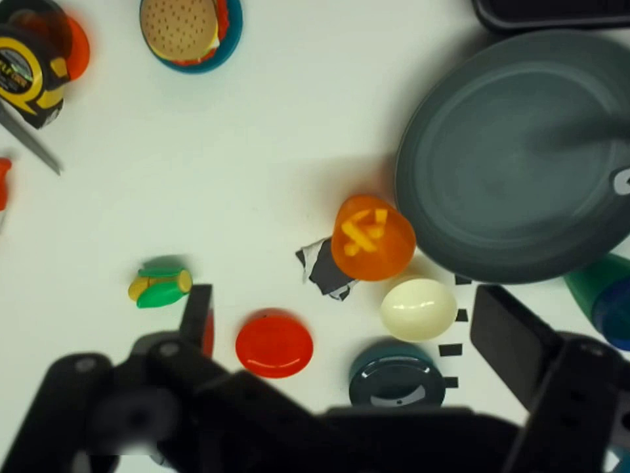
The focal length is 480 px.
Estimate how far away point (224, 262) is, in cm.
56.8
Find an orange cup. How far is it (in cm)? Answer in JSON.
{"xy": [383, 262], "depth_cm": 45.7}
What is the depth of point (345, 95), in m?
0.479
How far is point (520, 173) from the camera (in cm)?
49.3
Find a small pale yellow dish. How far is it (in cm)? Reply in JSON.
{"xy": [418, 311], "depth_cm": 57.1}
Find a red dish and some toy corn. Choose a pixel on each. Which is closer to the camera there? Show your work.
Red dish: at (275, 345), depth ≈ 60.7 cm
Toy corn: at (161, 288), depth ≈ 54.1 cm
Comparison: 54.1 < 60.7
Closer: toy corn
